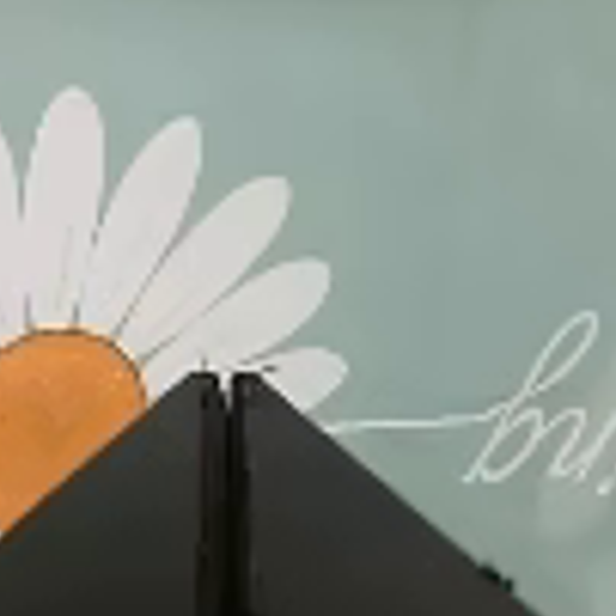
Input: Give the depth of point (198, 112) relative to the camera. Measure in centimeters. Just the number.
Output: 25.4
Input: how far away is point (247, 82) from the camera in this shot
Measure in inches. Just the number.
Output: 10.1
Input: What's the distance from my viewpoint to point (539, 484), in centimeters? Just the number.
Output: 31.5
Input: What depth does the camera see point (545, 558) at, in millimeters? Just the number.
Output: 321
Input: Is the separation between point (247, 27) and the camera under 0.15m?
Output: no
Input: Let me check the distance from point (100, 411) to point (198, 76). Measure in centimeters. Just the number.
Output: 6.1
